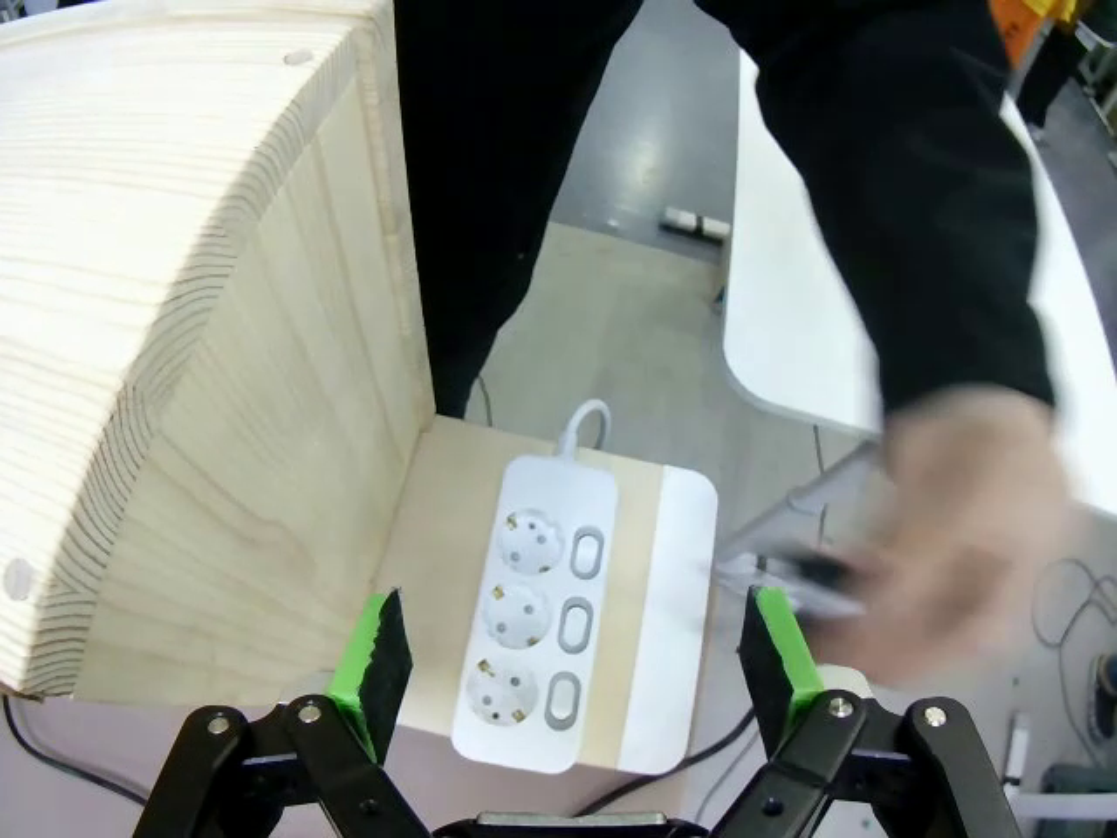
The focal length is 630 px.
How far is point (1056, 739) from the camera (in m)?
1.266
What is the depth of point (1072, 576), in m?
1.485
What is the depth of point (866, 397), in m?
0.552
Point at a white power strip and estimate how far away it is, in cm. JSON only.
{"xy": [536, 618], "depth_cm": 33.6}
